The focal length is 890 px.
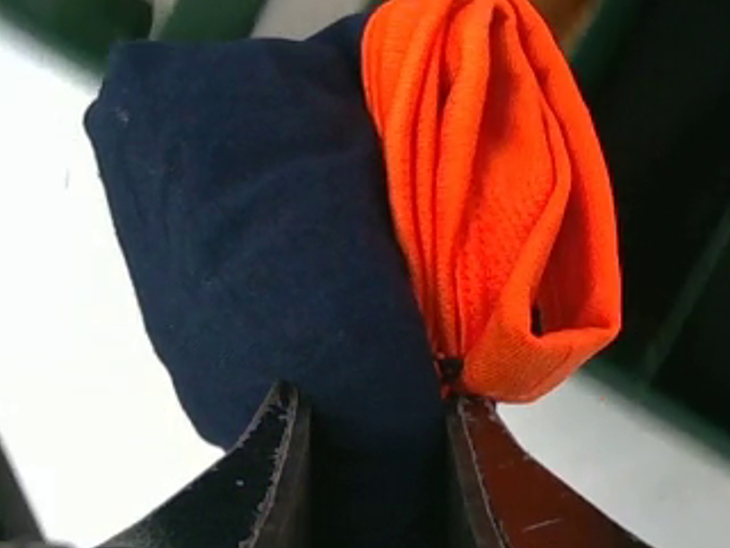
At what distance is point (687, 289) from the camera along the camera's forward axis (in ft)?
0.726

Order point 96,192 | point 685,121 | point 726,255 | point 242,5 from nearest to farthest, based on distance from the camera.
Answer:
point 726,255 < point 685,121 < point 242,5 < point 96,192

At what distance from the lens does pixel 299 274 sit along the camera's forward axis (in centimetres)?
13.1

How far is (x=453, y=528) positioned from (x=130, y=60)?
3.43 inches

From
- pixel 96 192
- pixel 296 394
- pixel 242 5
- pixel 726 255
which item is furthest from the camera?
pixel 96 192

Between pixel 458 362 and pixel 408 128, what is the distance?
0.037m

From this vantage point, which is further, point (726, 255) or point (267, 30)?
point (267, 30)

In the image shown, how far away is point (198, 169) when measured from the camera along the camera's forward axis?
13.7cm

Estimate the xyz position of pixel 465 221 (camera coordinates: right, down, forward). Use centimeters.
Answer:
(1.5, -0.8, 13.7)

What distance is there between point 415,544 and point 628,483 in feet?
0.596

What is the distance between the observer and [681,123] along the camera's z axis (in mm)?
243

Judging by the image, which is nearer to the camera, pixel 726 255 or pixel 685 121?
pixel 726 255

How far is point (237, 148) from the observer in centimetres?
13.8

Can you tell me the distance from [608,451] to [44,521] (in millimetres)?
229

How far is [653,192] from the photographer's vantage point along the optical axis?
0.242 metres

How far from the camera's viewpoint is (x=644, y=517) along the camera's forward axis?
285 millimetres

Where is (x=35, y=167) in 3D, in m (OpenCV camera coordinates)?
(-0.139, -0.046, 0.382)

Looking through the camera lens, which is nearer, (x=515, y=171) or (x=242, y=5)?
(x=515, y=171)

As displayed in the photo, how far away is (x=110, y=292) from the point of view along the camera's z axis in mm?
364

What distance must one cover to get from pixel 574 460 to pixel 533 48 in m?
0.182

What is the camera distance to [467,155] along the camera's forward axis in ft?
0.454

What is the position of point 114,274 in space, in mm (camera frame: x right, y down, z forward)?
(-101, -1, 364)

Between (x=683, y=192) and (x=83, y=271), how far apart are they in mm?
240
